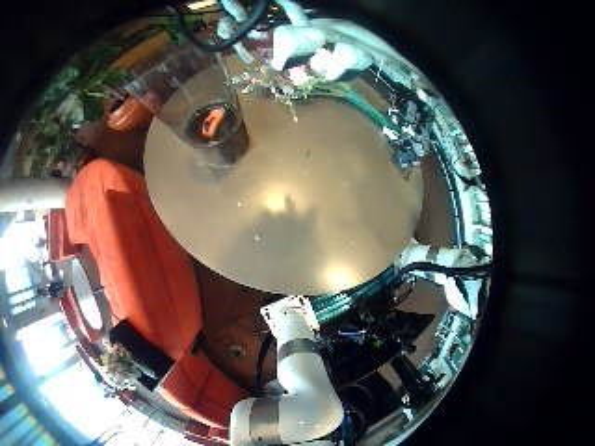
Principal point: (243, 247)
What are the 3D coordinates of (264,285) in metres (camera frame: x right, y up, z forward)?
(0.050, -0.085, 0.302)

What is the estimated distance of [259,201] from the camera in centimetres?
28.3

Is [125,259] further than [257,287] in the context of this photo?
Yes

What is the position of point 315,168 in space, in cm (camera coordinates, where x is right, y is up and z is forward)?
(15.6, 17.2, 25.4)

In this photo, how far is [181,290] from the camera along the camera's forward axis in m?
0.833

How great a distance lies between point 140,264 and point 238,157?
2.243 feet

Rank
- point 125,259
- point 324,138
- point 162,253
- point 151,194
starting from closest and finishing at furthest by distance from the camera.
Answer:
1. point 324,138
2. point 151,194
3. point 125,259
4. point 162,253

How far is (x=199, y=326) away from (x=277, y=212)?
43.80 inches

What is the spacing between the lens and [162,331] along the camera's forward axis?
0.620m

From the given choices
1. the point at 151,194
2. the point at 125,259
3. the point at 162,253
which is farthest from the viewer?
the point at 162,253

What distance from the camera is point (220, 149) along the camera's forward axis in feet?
0.737

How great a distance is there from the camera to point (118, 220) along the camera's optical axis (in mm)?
556

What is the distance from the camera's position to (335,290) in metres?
0.275

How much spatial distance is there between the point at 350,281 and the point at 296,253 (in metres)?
0.151

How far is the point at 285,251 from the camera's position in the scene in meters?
0.286

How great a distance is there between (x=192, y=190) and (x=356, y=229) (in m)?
0.386

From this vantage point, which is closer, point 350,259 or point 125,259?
point 350,259

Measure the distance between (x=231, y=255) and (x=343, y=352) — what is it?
0.522 meters

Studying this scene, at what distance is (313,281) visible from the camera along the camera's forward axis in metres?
0.282

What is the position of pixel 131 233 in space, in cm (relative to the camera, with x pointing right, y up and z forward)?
(-58.9, 7.5, 60.9)

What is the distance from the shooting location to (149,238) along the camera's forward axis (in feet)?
2.337

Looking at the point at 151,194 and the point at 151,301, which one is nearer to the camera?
the point at 151,194

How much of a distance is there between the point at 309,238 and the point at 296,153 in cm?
19.1
